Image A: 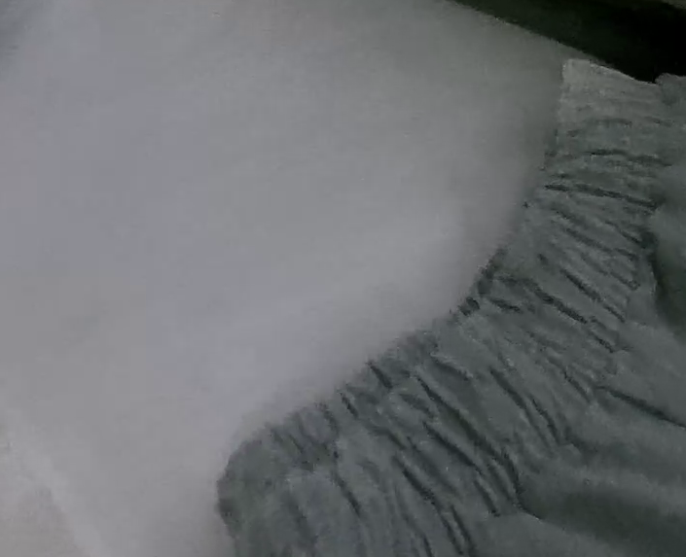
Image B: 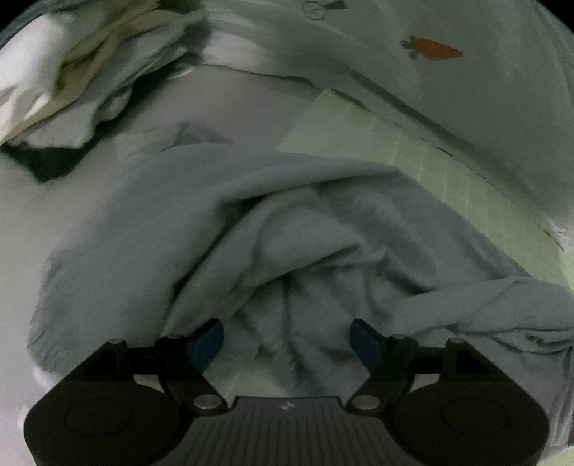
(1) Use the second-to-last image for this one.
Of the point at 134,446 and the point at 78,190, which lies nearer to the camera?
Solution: the point at 134,446
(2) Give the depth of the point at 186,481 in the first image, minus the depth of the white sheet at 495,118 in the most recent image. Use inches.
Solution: -1.3 inches
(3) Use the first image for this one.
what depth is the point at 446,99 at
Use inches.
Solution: approximately 12.1 inches
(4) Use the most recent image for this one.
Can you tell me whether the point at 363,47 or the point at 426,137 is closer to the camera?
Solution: the point at 363,47
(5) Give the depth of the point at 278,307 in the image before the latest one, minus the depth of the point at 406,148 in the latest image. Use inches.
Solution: -2.2 inches
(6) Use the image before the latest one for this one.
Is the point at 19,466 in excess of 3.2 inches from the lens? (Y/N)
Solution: Y
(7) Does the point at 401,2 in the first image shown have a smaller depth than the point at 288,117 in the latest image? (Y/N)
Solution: N
